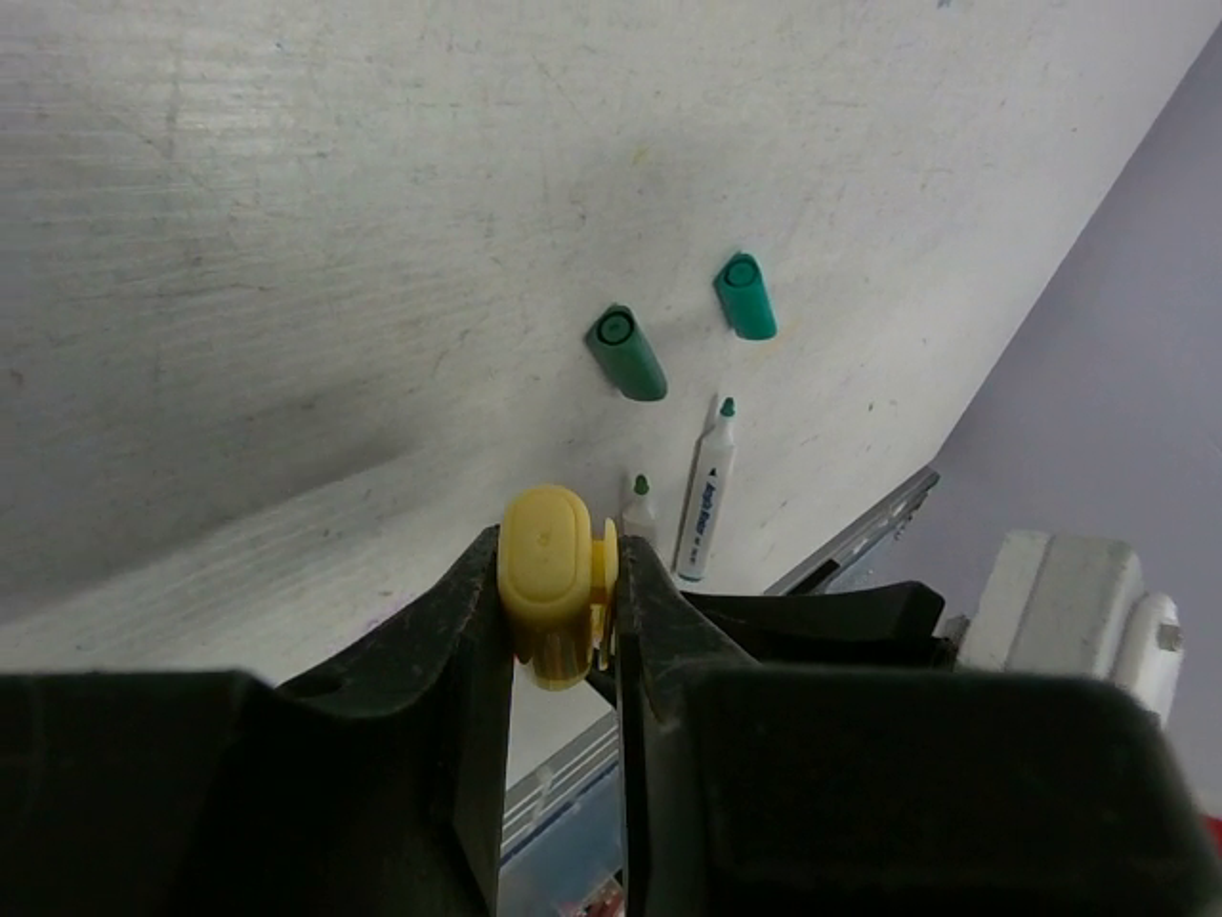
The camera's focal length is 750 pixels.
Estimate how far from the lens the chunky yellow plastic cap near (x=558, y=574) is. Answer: Somewhere near 12.4 cm.
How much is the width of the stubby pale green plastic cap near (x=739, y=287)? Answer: Somewhere near 1.3 cm.
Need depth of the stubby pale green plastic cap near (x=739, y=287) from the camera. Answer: 20.4 cm.
